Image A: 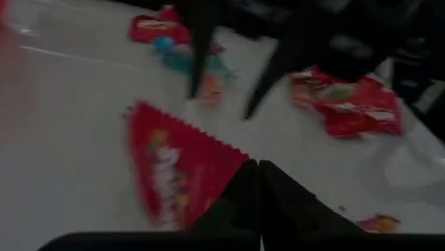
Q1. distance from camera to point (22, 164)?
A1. 0.215 m

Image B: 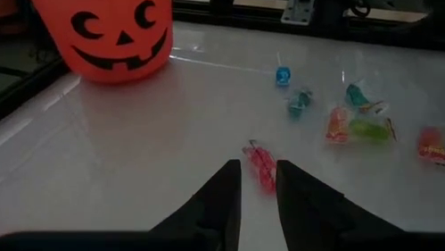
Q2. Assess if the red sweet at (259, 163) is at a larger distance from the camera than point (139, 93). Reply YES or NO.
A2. NO

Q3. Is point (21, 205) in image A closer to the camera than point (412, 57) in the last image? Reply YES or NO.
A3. YES

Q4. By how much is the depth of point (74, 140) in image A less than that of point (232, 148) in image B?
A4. 0.059 m

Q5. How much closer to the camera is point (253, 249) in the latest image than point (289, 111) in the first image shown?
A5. 0.146 m

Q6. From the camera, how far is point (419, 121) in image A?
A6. 0.439 m

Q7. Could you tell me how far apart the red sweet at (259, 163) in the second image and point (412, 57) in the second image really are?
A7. 0.337 m

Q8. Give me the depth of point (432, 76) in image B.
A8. 0.394 m

